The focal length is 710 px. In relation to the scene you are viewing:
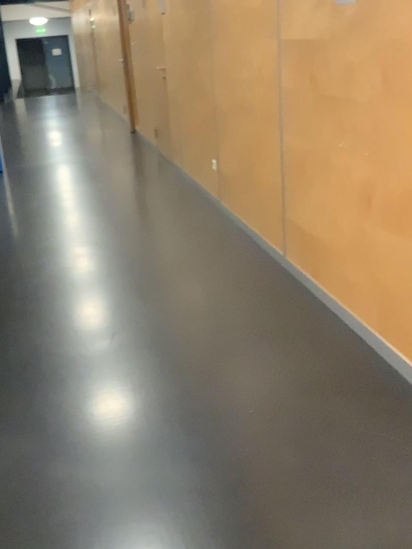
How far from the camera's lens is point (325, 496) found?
2234 mm

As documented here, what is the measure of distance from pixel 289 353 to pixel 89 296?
1.38 meters

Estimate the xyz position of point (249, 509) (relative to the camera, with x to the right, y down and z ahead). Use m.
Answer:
(0.13, 0.72, 2.20)

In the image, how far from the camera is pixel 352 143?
309cm

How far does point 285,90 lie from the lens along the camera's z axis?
3.79 metres

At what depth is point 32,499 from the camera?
2.31 meters

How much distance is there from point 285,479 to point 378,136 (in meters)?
1.38

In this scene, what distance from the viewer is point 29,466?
8.17ft

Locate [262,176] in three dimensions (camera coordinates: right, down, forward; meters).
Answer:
(0.35, -0.60, 4.41)

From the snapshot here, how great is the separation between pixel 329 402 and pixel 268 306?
1069 mm

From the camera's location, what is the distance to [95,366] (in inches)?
127

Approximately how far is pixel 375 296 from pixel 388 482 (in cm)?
99

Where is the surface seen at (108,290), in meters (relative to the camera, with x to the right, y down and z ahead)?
(-0.57, 0.09, 4.17)

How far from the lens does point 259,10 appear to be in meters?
4.05

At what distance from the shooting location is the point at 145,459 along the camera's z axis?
2.49m

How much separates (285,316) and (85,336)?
102 centimetres

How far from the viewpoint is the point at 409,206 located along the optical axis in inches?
104
